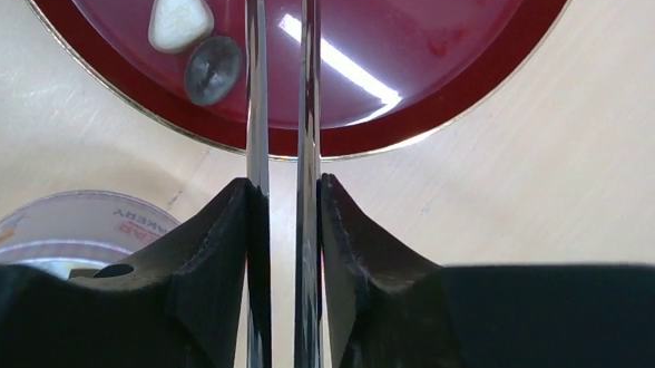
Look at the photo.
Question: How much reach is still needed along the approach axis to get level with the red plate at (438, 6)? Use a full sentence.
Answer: The along-axis distance from the fingertips to the red plate at (438, 6) works out to 13 cm.

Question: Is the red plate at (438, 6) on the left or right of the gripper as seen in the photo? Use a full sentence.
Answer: Aligning the TCP with the red plate at (438, 6) requires a shift to the right.

